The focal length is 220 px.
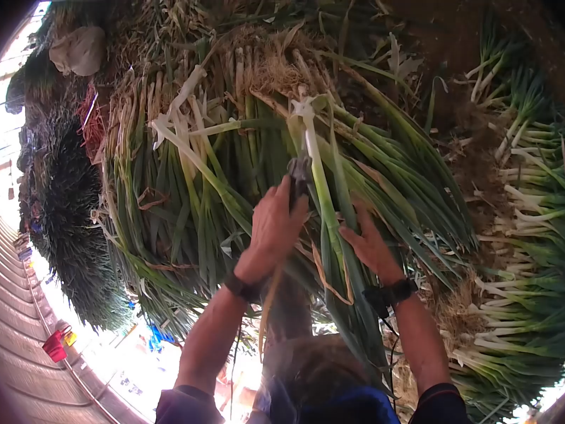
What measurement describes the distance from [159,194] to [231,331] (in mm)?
510

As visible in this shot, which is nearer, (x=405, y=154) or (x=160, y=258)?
(x=405, y=154)

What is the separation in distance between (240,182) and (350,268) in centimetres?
40.3

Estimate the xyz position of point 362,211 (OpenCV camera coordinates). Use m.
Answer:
(0.155, -0.002, 0.399)

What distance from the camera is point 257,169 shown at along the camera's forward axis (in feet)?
1.95

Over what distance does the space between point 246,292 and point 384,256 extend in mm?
253

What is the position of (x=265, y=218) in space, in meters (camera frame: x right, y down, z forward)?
(-0.027, 0.011, 0.337)

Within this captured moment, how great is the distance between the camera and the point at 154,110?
0.56 m

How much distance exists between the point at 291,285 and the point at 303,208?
0.47 meters

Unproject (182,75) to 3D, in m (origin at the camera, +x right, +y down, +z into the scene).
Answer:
(-0.357, -0.478, 0.593)

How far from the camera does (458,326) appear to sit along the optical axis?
1.883ft

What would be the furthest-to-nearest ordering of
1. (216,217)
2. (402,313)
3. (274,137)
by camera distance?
1. (216,217)
2. (274,137)
3. (402,313)

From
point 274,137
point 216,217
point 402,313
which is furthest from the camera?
point 216,217

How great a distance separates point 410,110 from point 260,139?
735 mm

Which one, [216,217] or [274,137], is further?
[216,217]

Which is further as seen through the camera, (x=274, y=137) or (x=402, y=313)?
(x=274, y=137)

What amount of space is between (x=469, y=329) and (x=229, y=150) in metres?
1.13

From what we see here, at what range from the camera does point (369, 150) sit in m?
0.54

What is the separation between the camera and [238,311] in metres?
0.31

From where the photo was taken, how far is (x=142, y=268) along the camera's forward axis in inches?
27.32

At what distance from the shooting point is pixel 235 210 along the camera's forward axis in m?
0.62

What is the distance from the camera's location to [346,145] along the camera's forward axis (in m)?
0.56

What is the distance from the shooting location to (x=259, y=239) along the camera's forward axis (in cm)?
33.3
